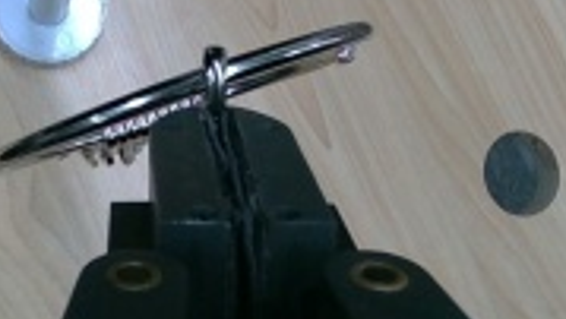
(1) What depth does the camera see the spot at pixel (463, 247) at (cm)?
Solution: Roughly 41.2 cm
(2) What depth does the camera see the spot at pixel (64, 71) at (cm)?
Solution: Roughly 33.7 cm
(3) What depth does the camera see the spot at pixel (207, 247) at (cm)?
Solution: Roughly 8.0 cm
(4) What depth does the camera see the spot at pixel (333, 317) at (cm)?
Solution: Roughly 7.2 cm
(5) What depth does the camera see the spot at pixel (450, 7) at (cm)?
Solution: Roughly 41.7 cm
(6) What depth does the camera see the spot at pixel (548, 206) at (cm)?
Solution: Roughly 43.3 cm
